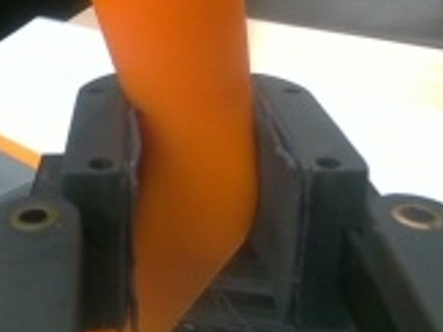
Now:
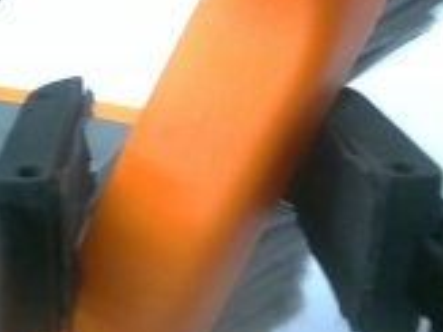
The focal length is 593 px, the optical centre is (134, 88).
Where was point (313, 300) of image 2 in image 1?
hidden
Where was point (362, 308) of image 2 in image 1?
on the gripper
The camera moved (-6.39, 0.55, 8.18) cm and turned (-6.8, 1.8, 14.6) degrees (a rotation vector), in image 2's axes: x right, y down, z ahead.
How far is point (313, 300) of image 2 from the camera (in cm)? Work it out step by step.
Same point in image 1: hidden, so can't triangulate
Depth: about 22.3 cm
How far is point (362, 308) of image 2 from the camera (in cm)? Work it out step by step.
Same point in image 1: it moves with the camera, so can't triangulate
Depth: about 7.7 cm
